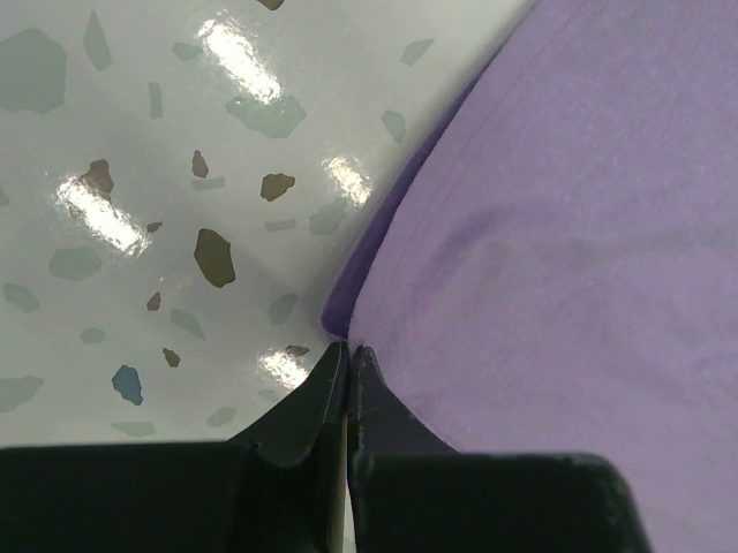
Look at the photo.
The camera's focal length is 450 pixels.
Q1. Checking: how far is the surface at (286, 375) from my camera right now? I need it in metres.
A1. 0.175 metres.

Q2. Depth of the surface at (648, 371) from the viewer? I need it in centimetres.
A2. 22.7 centimetres.

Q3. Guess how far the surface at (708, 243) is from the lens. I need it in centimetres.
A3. 21.8 centimetres.

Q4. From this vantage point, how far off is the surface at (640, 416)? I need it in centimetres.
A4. 23.5 centimetres.

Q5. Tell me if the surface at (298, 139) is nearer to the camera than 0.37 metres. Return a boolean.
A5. True

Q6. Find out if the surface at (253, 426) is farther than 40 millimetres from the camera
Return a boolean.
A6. True

